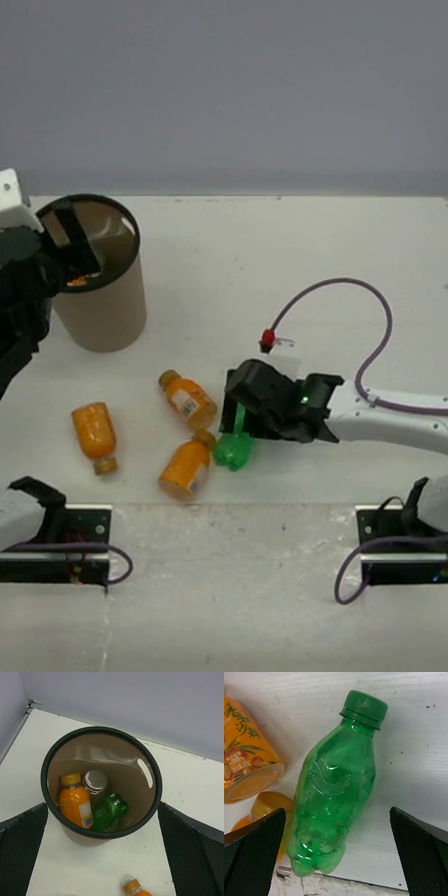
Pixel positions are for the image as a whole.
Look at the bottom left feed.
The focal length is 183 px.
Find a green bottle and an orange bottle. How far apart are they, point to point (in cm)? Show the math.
Green bottle: pixel (110, 810), depth: about 41.5 cm
Orange bottle: pixel (75, 806), depth: about 35.2 cm
Difference across the image: about 7.0 cm
Depth difference = 41.5 - 35.2 = 6.3 cm
Total distance = sqrt(difference across the image^2 + depth difference^2) = sqrt(7.0^2 + 6.3^2) = 9.4 cm
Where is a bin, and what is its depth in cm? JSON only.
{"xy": [156, 773], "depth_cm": 31.0}
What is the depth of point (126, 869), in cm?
46.3
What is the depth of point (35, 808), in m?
0.133
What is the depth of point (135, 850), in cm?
48.7
